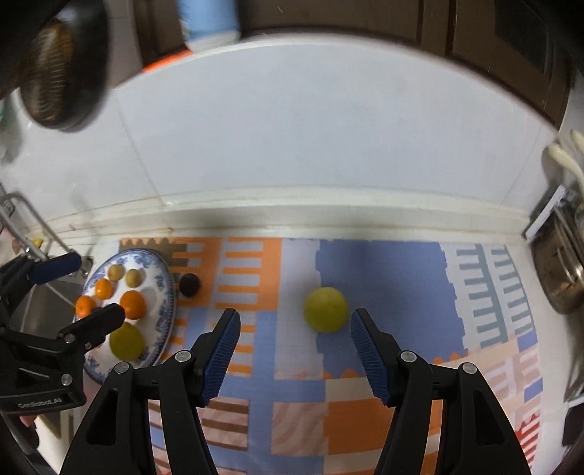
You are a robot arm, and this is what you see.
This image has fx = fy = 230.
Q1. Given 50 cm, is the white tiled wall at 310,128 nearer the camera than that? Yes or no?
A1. yes

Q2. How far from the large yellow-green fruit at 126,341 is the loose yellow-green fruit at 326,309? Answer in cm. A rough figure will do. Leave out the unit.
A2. 23

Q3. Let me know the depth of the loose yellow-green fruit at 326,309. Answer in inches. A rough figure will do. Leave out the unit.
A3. 8

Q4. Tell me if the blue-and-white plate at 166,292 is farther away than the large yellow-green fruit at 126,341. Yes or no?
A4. yes

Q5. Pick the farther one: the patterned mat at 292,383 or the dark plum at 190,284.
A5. dark plum

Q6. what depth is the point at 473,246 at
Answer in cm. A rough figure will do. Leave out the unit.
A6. 29

